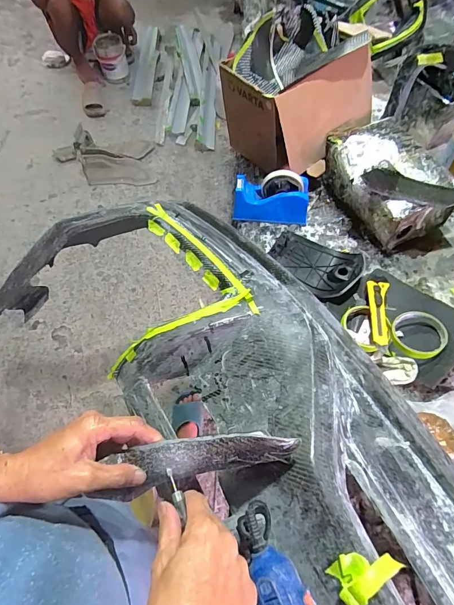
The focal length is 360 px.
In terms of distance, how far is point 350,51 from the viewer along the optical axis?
68.1 cm

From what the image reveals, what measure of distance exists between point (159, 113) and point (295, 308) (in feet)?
6.892

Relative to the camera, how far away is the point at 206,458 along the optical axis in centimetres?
36.3

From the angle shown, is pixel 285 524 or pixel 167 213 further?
pixel 167 213

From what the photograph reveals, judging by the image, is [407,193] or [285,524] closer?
[285,524]

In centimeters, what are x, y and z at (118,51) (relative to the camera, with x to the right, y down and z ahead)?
(-67.7, -156.6, 223.1)

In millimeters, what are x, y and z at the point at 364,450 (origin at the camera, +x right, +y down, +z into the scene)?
(168, 181, 440)

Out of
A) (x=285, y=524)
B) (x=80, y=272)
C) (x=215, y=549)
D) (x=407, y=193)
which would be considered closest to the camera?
(x=215, y=549)

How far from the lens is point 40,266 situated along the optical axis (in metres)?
0.795

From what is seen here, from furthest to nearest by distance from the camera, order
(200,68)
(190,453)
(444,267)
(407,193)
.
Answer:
1. (200,68)
2. (444,267)
3. (407,193)
4. (190,453)

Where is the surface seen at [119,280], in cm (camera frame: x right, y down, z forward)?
(-49.2, -10.1, 163.5)

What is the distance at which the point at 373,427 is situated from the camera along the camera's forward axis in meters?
0.461

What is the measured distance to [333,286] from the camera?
0.689m

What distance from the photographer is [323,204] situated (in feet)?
2.679

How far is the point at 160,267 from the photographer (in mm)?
1669

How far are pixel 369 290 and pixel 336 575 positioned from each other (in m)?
0.454

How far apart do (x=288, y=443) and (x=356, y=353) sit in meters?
0.194

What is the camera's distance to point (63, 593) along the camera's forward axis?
290 mm

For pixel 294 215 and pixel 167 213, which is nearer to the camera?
pixel 167 213

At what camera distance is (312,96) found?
2.313 ft

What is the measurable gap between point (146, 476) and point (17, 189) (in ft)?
6.695

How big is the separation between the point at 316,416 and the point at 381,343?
10.04 inches

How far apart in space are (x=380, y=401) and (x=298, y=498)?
171mm
